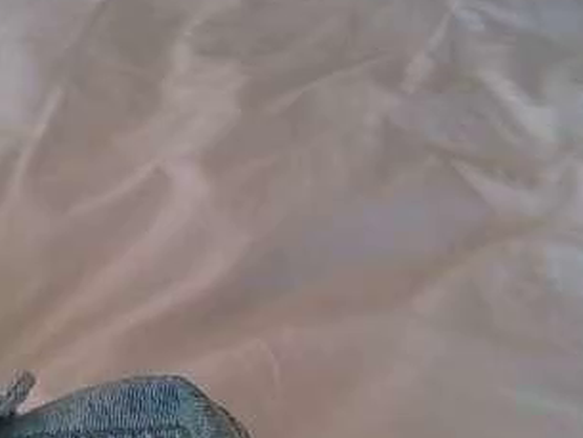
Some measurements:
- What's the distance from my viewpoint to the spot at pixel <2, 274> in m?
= 0.409
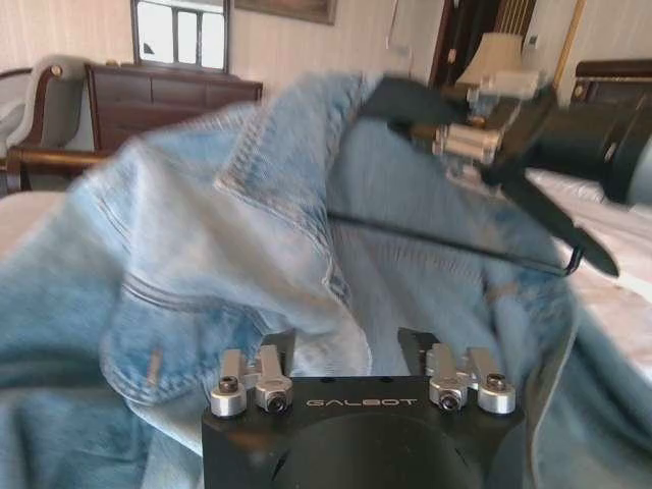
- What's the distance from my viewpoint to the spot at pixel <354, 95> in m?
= 0.335
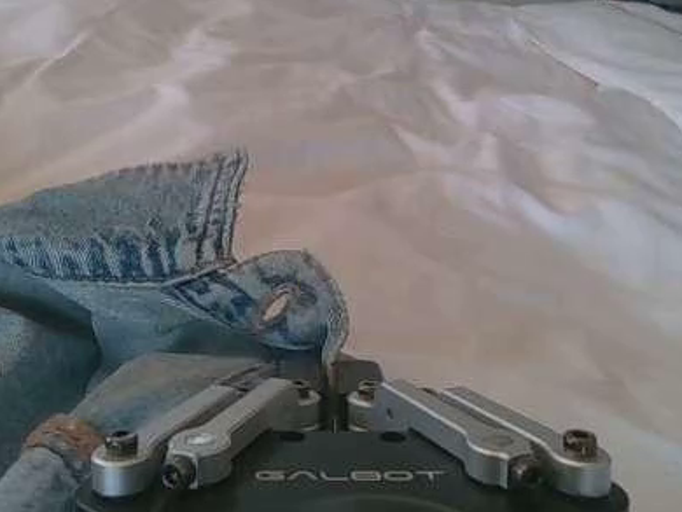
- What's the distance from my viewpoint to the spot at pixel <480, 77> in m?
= 0.826
